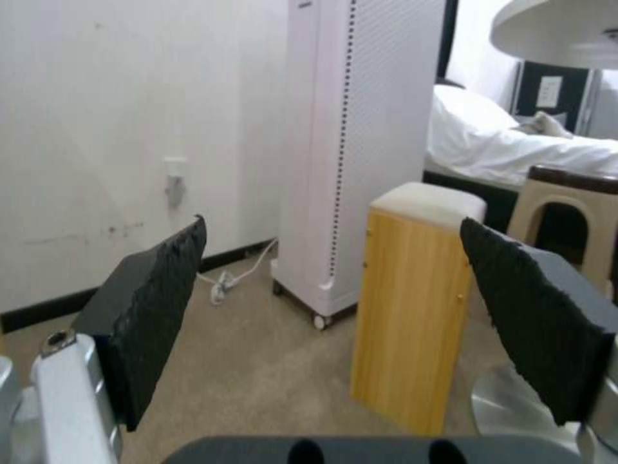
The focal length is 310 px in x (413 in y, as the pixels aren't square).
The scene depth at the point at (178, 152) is 1.23 metres.
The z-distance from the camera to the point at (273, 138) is 1.54 metres.
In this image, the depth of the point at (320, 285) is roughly 1.06 metres.
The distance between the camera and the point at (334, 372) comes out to 0.94 metres.
